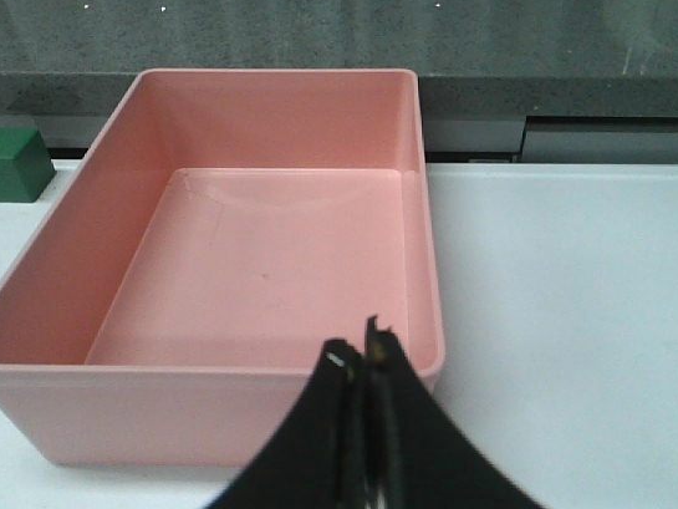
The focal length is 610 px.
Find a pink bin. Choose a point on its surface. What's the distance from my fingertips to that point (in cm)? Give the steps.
Where the fingertips would meet: at (366, 383), depth ≈ 11.7 cm
Pink bin: at (192, 411), depth ≈ 31.3 cm
Forward = object depth - fingertip depth = 31.3 - 11.7 = 19.6 cm
Right of the fingertips ≈ -8.3 cm
Down from the fingertips ≈ 6.7 cm
Total distance = √(forward² + right² + down²) = √(19.6² + (-8.3)² + 6.7²) = 22.3 cm
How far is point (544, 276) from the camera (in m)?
0.475
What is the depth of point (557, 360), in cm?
41.5
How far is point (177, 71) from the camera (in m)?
0.526
